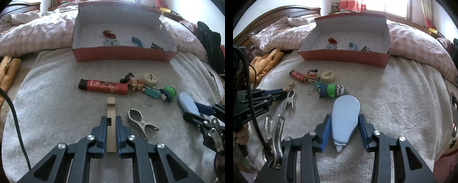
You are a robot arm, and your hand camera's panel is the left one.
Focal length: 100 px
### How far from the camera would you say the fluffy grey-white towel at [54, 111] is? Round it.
13 cm

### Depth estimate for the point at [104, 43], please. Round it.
23 cm

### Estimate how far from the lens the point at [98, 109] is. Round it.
14 cm

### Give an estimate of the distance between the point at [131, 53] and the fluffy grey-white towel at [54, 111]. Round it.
20 cm

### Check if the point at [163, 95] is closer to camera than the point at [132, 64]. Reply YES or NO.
YES

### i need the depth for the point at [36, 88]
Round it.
15 cm

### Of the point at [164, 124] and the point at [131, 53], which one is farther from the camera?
the point at [131, 53]

